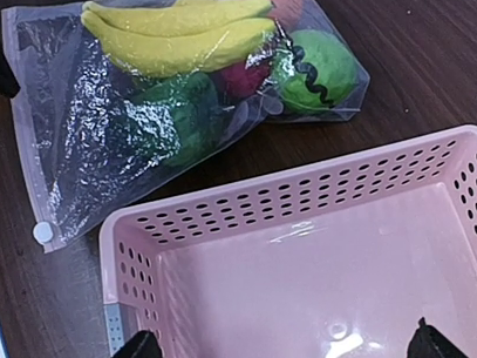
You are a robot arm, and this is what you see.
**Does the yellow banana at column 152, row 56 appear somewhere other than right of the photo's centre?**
Yes.

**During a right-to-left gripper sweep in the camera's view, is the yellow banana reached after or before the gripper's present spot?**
After.

